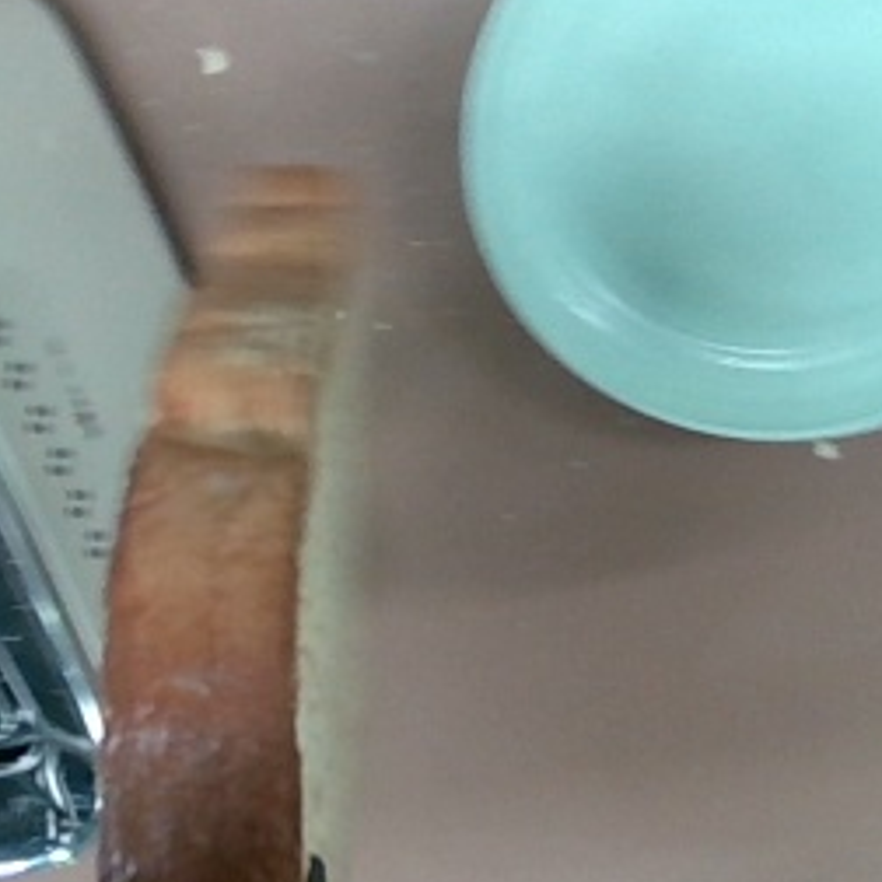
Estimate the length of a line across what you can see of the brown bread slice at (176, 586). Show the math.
Actual size: about 1.8 cm
Opposite edges: (109, 582), (301, 596)
Size in pixels = sqrt((301 - 109)^2 + (596 - 582)^2) = 193 px
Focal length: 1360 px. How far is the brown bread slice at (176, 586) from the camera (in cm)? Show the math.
Distance from the camera = focal length * actual size / size in pixels = 1360 * 1.8 / 193 = 12.7 cm
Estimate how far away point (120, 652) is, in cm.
12.5
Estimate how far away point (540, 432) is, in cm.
49.3
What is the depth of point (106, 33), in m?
0.459
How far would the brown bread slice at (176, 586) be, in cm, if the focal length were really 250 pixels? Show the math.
Distance from the camera = focal length * actual size / size in pixels = 250 * 1.8 / 193 = 2.3 cm
